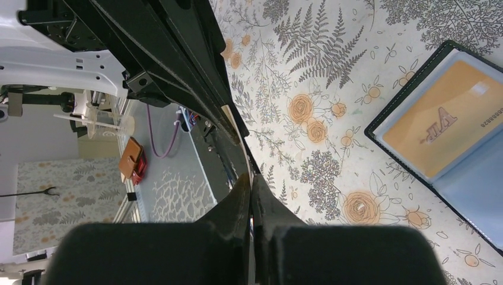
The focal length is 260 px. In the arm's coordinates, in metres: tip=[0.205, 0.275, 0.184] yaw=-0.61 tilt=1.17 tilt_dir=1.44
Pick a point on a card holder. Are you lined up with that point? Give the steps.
Card holder: pixel (379, 127)
Spot straight below the gripper: (380, 171)
Error right in the image ≈ 0.011 m
Error up in the image ≈ 0.043 m
Image right, in the arm's axes = (cos(yaw), sin(yaw)) = (cos(-0.61), sin(-0.61)) = (0.820, -0.573)
Image up, in the arm's axes = (-sin(yaw), cos(yaw)) = (0.573, 0.820)
Move = error right × image right + error up × image up = 0.011 × (0.820, -0.573) + 0.043 × (0.573, 0.820) = (0.034, 0.029) m
Goal = tip + move = (0.205, 0.275) + (0.034, 0.029) = (0.239, 0.304) m
Distance to move = √(0.034² + 0.029²) = 0.045 m
Lined up (within 0.02 m)? 0.045 ≥ 0.02, so no
